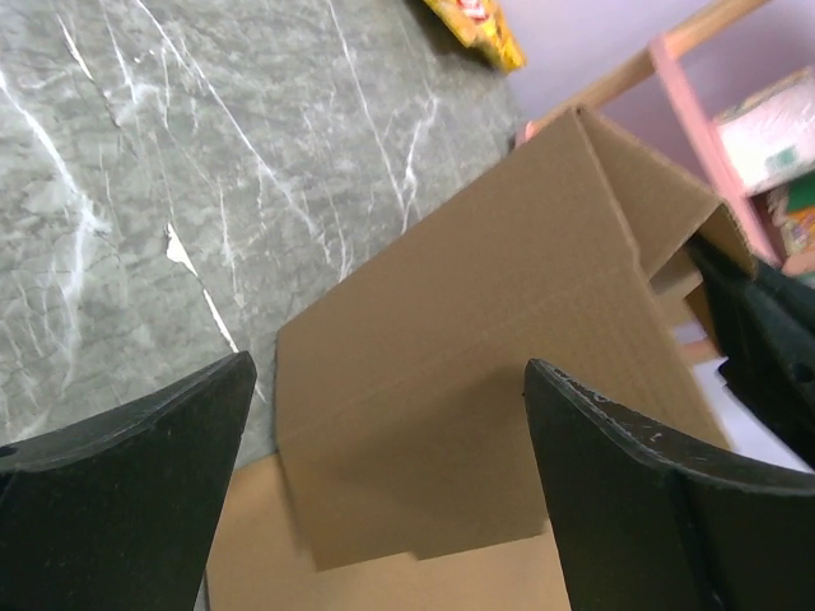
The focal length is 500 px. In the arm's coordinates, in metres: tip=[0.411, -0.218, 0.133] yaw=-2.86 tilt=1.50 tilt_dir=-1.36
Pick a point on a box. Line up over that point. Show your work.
Box: pixel (548, 261)
Spot straight below the gripper: (209, 453)
Gap right in the image ≈ 0.035 m
Gap up in the image ≈ 0.037 m
Image right, in the arm's axes = (cos(yaw), sin(yaw)) = (cos(-2.86), sin(-2.86)) = (-0.961, -0.278)
Image up, in the arm's axes = (-sin(yaw), cos(yaw)) = (0.278, -0.961)
Move = gap right * image right + gap up * image up = 0.035 * (-0.961, -0.278) + 0.037 * (0.278, -0.961) = (-0.023, -0.045) m
Goal = tip + move = (0.411, -0.218) + (-0.023, -0.045) = (0.388, -0.263) m
Length of the move = sqrt((-0.023)^2 + (-0.045)^2) = 0.051 m
Already lined up (within 0.02 m)? 0.051 >= 0.02, so no
